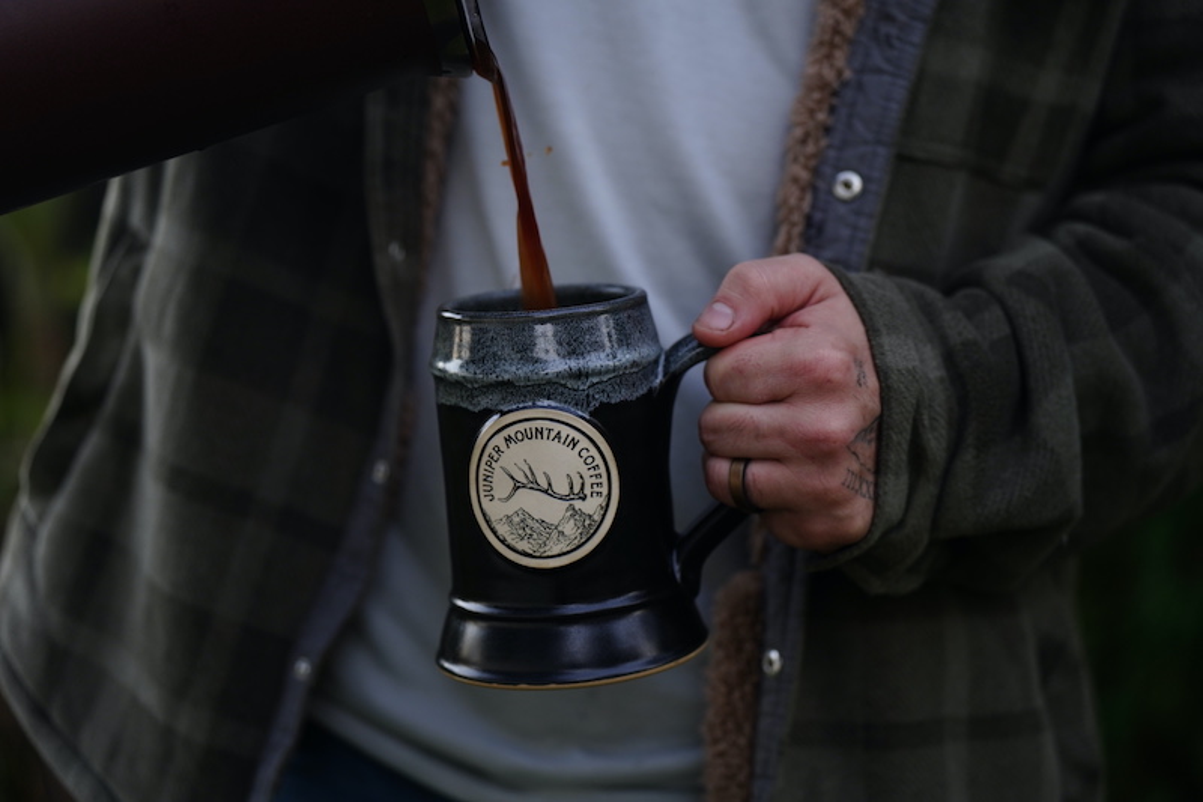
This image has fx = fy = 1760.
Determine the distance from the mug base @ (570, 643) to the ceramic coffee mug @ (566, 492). 5.6 cm
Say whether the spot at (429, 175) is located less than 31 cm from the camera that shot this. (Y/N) N
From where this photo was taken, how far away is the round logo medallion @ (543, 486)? 58.2 cm
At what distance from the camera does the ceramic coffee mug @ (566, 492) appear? 58.5 cm
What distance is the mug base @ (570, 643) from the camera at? 60.3 cm
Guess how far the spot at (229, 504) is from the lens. 77.6 cm
